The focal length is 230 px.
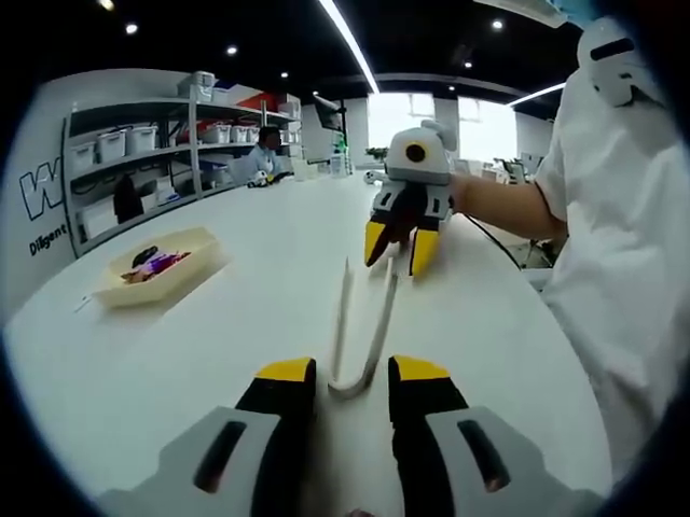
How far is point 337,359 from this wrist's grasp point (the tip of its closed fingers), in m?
0.016

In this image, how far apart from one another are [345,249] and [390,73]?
517.7 centimetres

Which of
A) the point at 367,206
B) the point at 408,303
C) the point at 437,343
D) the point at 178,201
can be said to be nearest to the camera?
the point at 437,343

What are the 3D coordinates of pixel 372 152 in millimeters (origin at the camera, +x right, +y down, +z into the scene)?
(382, -1808, 3563)

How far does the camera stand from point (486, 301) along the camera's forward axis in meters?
0.173

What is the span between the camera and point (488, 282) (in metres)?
0.199

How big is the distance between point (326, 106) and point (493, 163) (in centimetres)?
460.1

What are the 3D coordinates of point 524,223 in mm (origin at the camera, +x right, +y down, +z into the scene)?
(270, -55, 273)

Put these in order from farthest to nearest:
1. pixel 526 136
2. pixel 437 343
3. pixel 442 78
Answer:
pixel 526 136, pixel 442 78, pixel 437 343

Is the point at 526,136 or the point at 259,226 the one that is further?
the point at 526,136

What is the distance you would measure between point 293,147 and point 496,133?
5009mm

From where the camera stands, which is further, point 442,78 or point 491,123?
point 491,123

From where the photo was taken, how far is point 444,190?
0.255m

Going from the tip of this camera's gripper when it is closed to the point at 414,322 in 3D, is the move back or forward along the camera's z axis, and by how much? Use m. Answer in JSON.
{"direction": "forward", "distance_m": 0.036}

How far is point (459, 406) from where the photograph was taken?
5.9 centimetres

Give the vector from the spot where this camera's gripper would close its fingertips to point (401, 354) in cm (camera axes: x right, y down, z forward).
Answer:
(3.5, 1.1, 0.9)

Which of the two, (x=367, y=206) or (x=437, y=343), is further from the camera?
(x=367, y=206)

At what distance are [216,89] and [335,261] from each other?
3097mm

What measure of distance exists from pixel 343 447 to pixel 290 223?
38.5cm

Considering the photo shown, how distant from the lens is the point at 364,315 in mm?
172

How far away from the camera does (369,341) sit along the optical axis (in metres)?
0.146

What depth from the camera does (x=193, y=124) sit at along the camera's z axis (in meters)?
1.647

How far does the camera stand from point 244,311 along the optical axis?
0.582 feet

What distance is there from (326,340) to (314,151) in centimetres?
552.0

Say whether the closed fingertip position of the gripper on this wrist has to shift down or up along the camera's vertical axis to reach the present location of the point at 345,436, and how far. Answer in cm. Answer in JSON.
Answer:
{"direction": "down", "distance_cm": 3.5}

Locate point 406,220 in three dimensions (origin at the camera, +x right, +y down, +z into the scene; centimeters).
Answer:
(6.8, -4.6, 26.5)

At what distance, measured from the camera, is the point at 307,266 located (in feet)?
0.820
